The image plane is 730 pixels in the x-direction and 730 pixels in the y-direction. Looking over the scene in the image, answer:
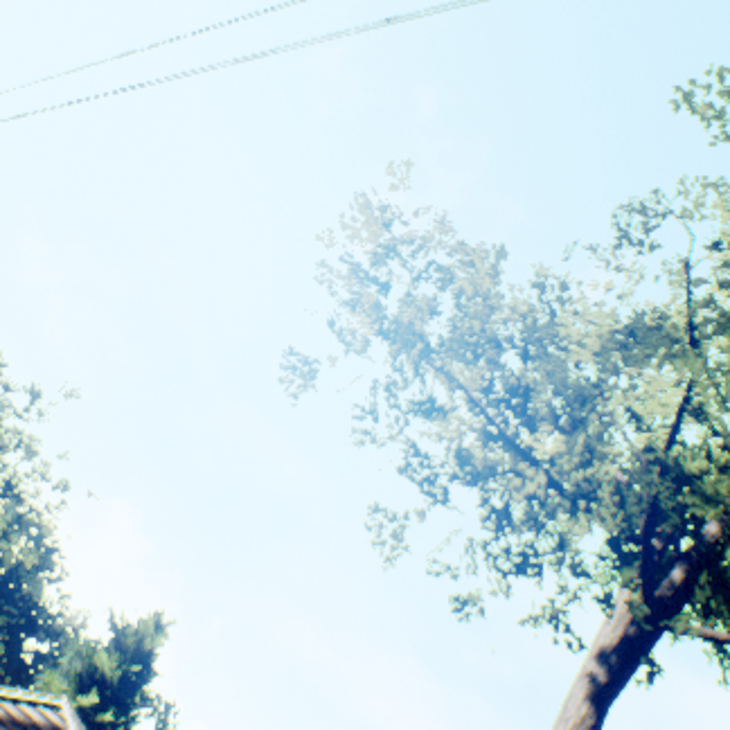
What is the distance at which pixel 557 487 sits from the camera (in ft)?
52.2

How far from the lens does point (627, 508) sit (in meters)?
10.1

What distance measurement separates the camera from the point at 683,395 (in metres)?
11.0

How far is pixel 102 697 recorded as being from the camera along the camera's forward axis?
62741 mm

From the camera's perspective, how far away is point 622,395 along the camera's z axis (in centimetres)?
1207

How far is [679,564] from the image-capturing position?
11.9 metres

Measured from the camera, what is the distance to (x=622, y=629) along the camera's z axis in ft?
40.6

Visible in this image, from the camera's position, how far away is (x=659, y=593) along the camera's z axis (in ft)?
38.1
